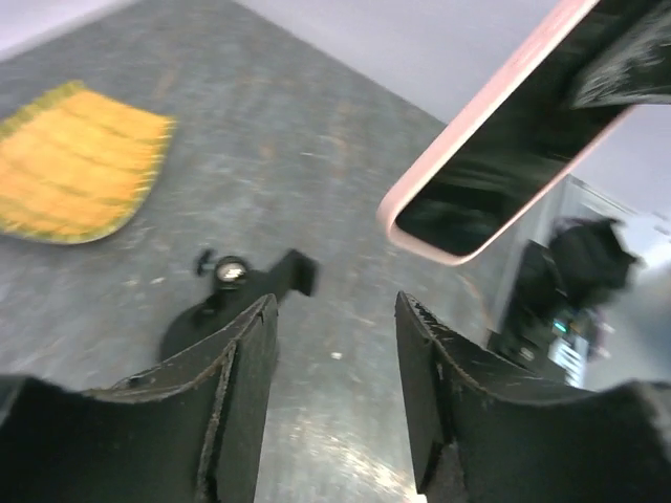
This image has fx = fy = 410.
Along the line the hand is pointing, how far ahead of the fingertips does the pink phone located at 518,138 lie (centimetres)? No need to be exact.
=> 6
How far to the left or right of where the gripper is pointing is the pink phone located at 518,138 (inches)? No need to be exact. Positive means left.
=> -3
